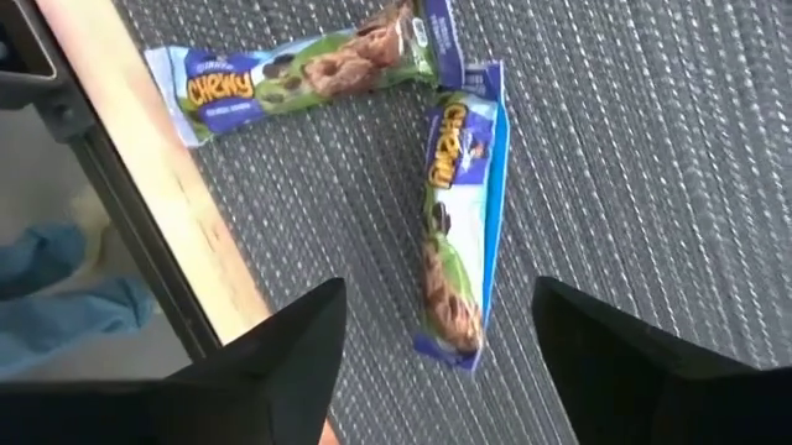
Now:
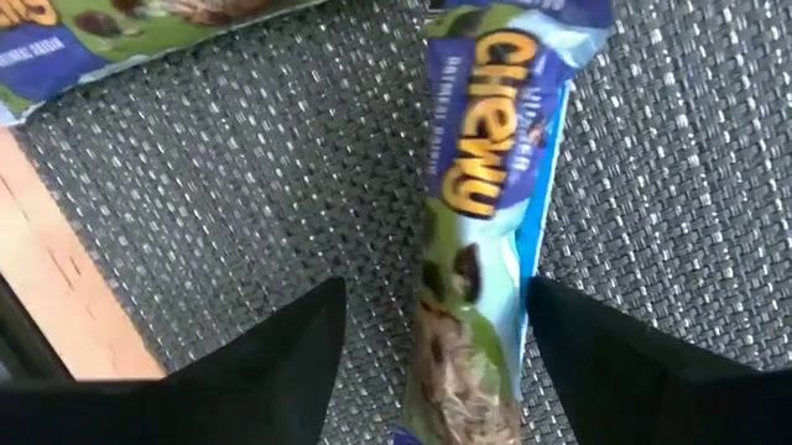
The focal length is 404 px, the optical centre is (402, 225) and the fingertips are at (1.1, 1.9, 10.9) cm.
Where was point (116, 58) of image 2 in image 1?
[271, 112]
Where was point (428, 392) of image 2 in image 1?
[426, 292]
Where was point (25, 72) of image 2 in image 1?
[221, 118]
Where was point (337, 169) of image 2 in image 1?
[387, 175]
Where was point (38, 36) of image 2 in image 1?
[237, 102]
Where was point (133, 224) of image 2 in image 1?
[257, 207]
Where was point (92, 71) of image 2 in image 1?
[253, 118]
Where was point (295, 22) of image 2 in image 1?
[367, 93]
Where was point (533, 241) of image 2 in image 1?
[497, 215]
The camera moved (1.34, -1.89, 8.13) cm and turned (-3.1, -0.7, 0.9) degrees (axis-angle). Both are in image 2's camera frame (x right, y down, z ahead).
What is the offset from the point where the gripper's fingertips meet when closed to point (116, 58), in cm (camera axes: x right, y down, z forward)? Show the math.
Same point in image 1: (271, 112)
Lens distortion: small
Corrected for the turn = (271, 112) rotated by (3.1, 0.7, -0.9) degrees = (272, 91)
Shift in x = 272 - 116 = 156 px
Pixels from centre = 272 - 402 = -130 px
Depth = (focal length · move right - pixels from centre · move ahead) / shift = (404 · 1.34 - (-130) · 8.13) / 156 = (541.36 - (-1056.9)) / 156 = 1598.26 / 156 = 10.2 cm
Right of the camera = (x - centre x) · depth / focal length = (116 - 402) · 10.2 / 404 = -7.2 cm
Down from the camera = (y - centre y) · depth / focal length = (58 - 225) · 10.2 / 404 = -4.2 cm
From the fingertips = (right, down, depth) - fingertips = (-7.2, -4.2, 10.2) - (1.1, 1.9, 10.9) = (-8.3, -6.1, -0.7) cm
Is that point where the fingertips would close? no
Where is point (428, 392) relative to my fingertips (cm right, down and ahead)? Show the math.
Same point in image 1: (426, 292)
Lens distortion: small
Corrected for the turn = (426, 292) rotated by (3.1, 0.7, -0.9) degrees = (432, 269)
Shift in y = 269 - 392 = -123 px
Pixels from centre = 269 - 225 = 44 px
Depth = (focal length · move down - pixels from centre · move ahead) / shift = (404 · (-1.89) - 44 · 8.13) / (-123) = (-763.56 - 357.72) / (-123) = -1121.28 / (-123) = 9.1 cm
Right of the camera = (x - centre x) · depth / focal length = (428 - 402) · 9.1 / 404 = 0.6 cm
Down from the camera = (y - centre y) · depth / focal length = (392 - 225) · 9.1 / 404 = 3.8 cm
From the fingertips = (right, down, depth) - fingertips = (0.6, 3.8, 9.1) - (1.1, 1.9, 10.9) = (-0.5, 1.9, -1.8) cm
Is that point where the fingertips would close? maybe
